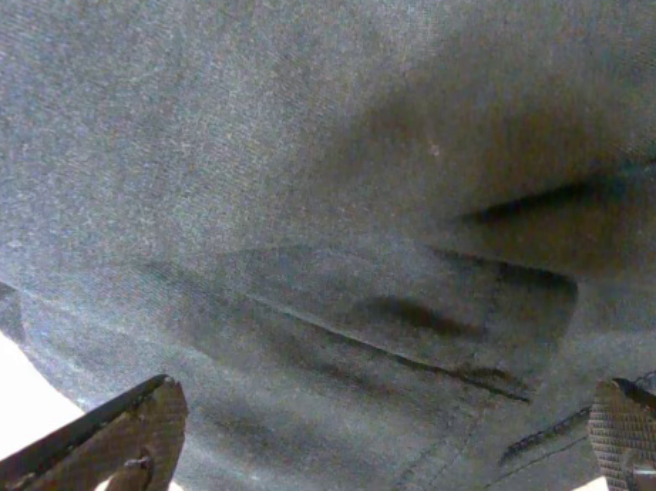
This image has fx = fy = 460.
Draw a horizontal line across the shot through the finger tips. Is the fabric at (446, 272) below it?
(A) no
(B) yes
(A) no
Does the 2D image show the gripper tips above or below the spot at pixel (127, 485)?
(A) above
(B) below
(A) above
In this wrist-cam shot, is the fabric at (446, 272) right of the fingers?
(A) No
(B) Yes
(B) Yes
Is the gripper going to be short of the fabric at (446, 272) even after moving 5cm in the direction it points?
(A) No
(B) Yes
(A) No
